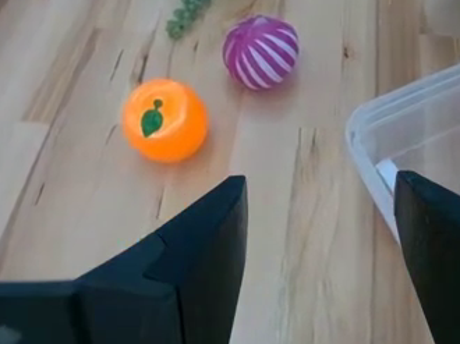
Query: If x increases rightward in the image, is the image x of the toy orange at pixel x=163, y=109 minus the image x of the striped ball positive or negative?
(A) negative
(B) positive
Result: (A)
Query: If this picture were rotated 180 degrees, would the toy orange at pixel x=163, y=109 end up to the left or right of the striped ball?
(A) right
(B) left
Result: (A)
